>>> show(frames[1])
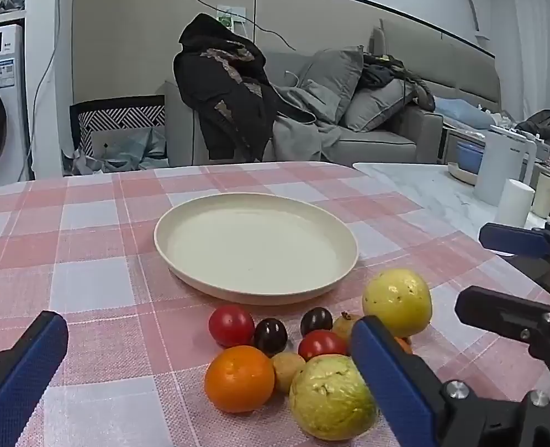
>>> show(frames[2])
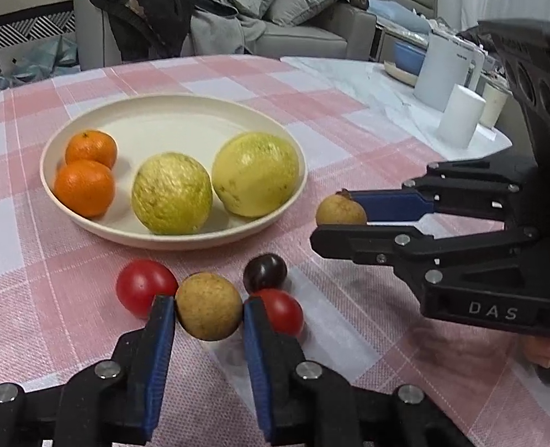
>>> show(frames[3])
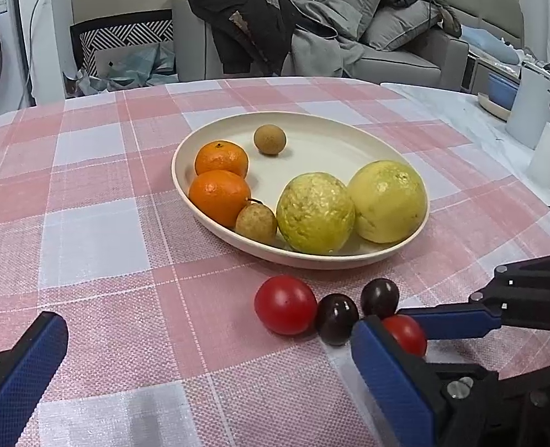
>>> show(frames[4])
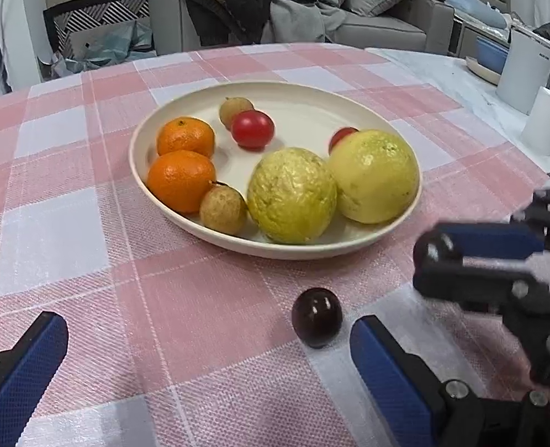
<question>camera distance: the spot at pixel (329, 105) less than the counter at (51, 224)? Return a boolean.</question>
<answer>False</answer>
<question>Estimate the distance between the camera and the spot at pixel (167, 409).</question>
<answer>11.6 centimetres.</answer>
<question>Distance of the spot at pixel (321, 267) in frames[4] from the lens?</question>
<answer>17.9 centimetres.</answer>
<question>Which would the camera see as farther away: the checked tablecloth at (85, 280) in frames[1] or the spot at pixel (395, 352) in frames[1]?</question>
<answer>The checked tablecloth at (85, 280) in frames[1].</answer>
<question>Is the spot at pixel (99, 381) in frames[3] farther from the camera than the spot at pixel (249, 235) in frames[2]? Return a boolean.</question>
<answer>False</answer>
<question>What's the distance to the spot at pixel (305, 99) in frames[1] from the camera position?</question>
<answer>145.1 centimetres.</answer>
